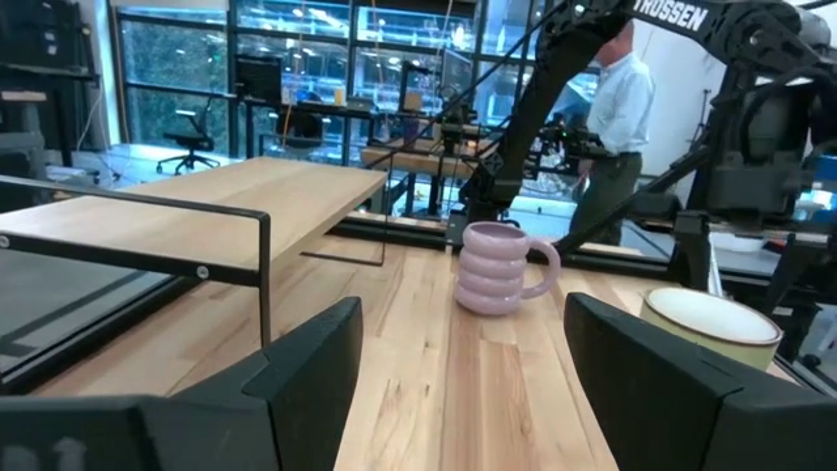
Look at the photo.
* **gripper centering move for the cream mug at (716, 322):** 8 inches right and 4 inches down.
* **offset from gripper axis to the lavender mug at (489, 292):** 3 inches right and 7 inches down.
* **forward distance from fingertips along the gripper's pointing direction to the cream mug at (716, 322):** 7 inches.
